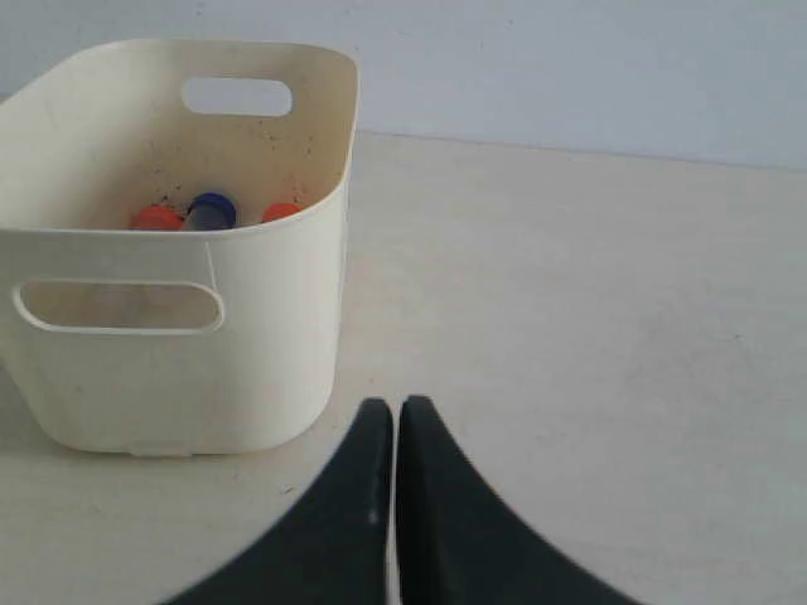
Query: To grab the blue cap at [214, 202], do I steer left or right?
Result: Left.
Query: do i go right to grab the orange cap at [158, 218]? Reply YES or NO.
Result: NO.
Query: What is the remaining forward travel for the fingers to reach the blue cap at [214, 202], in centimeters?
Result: 36.1 cm.
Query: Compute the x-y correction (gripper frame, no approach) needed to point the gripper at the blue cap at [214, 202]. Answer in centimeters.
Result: 13.7 cm left, 4.2 cm down.
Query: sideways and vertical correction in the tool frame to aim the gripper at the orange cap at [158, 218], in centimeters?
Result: 17.5 cm left, 5.1 cm down.
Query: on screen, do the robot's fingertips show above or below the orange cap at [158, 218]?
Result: Below.
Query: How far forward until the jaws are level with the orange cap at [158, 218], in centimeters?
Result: 34.6 cm.
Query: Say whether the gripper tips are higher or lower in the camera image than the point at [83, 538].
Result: Higher.
